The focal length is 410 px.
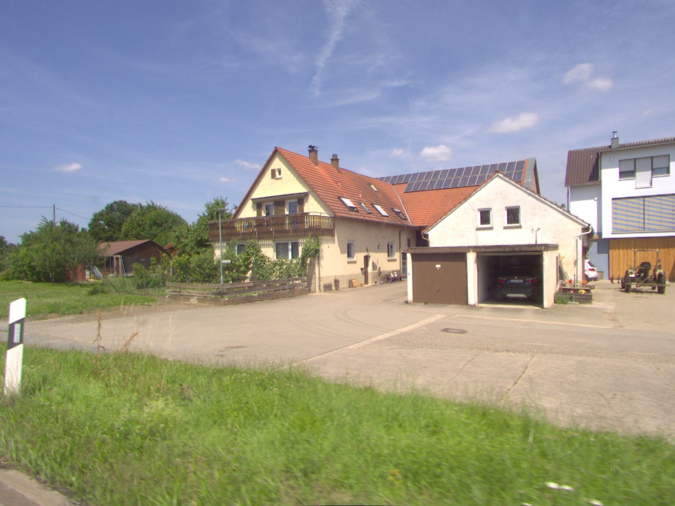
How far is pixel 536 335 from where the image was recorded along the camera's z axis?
11.6m

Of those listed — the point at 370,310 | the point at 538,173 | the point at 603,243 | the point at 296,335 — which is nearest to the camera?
the point at 296,335

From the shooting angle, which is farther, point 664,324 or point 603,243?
point 603,243

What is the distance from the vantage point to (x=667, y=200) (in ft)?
91.9

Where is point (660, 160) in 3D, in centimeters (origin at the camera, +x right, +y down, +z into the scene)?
(2235, -620, 2820)

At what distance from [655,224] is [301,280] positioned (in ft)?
81.7

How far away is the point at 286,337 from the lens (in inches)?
436

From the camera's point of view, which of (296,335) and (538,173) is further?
(538,173)

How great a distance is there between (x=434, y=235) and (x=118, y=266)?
131 ft

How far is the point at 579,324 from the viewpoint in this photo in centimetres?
1351

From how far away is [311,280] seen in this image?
2497 cm

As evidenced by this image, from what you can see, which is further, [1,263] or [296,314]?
[1,263]

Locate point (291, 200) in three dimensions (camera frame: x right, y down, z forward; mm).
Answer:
(-3118, -3458, 28314)

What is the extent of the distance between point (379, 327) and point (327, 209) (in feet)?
49.2

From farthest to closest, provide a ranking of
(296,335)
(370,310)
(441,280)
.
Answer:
(441,280), (370,310), (296,335)

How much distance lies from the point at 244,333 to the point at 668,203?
30.6 metres

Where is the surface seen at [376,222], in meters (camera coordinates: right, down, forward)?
(2.91, -2.18, 31.36)

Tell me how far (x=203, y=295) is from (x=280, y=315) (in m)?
7.30

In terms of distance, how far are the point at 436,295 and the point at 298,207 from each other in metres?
12.7

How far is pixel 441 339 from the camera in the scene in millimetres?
10978

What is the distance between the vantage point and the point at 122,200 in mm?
77510

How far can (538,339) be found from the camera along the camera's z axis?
11.1m

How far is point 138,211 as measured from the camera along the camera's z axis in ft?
233
